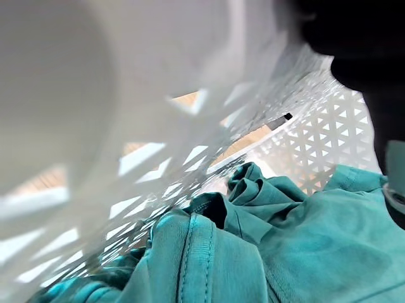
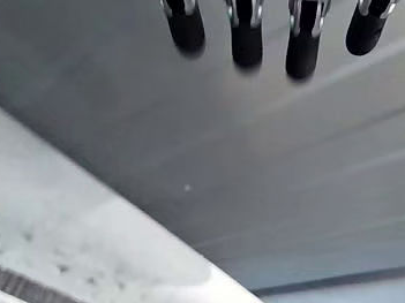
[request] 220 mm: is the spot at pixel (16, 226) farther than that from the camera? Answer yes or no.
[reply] No
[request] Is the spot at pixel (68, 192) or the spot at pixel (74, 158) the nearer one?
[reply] spot at pixel (68, 192)
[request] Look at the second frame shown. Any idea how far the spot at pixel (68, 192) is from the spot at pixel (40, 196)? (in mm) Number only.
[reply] 8
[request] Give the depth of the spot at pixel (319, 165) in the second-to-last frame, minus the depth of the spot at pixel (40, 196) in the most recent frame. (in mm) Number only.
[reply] 139
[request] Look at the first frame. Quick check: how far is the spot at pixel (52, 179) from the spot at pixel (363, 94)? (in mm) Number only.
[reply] 90
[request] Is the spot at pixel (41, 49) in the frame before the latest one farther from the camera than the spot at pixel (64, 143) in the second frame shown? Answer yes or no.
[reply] No
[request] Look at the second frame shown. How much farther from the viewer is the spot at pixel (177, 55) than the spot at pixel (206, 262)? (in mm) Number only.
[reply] 124
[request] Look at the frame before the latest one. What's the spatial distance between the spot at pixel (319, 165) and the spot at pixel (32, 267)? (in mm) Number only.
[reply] 268
